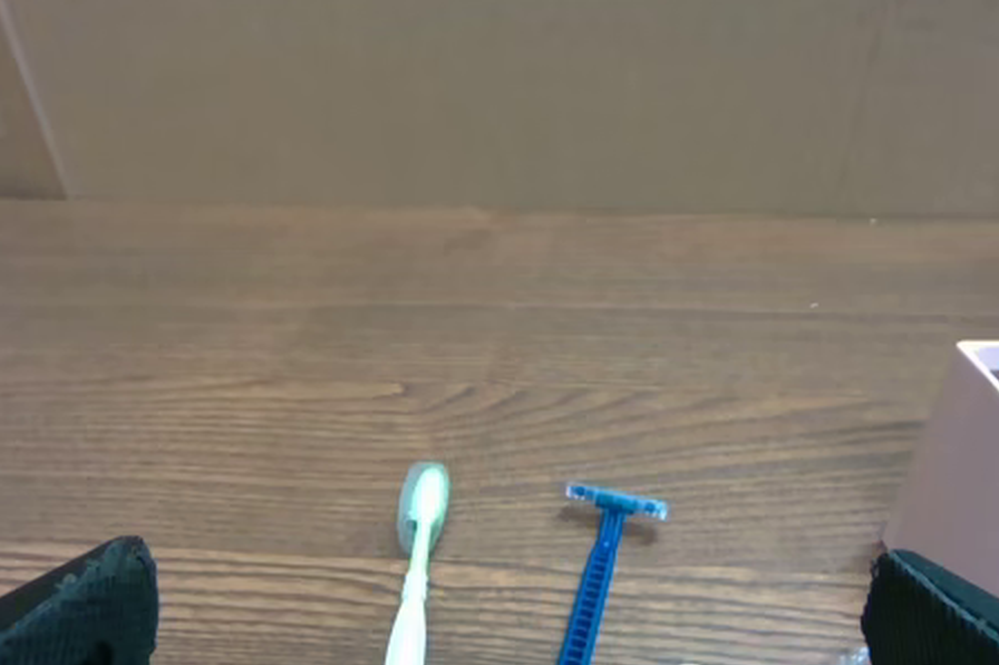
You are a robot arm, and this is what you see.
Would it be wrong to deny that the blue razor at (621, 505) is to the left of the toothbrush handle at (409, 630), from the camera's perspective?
no
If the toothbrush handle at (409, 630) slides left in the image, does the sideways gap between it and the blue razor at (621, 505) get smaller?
no
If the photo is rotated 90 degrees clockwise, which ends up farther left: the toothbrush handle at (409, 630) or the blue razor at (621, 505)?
the toothbrush handle
